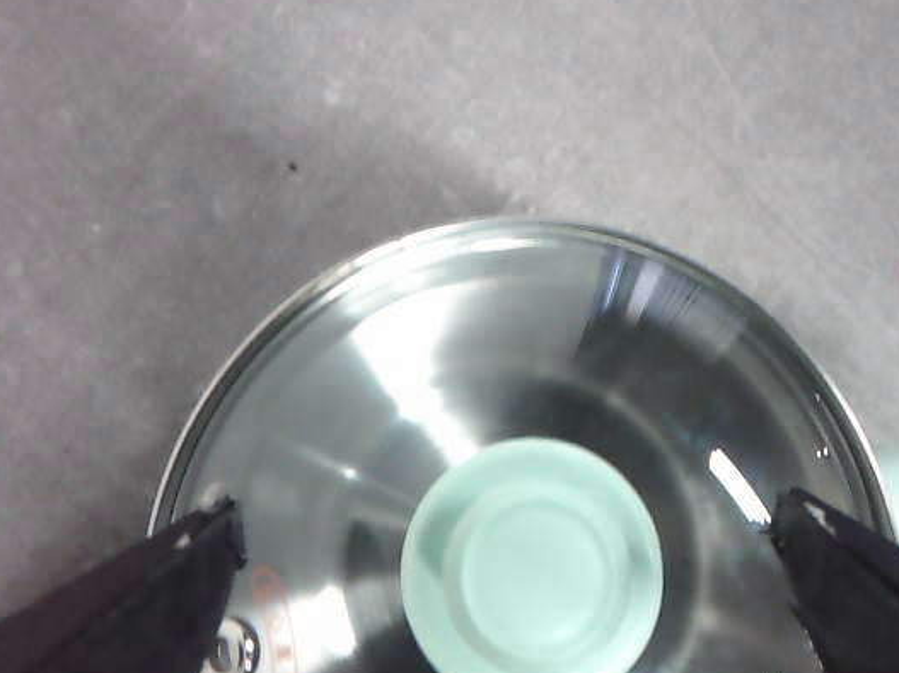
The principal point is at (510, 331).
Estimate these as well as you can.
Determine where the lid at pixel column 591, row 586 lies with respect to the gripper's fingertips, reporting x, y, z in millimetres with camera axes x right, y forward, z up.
(12, 4, -12)
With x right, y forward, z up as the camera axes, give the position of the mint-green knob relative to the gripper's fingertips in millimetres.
(2, 2, -9)
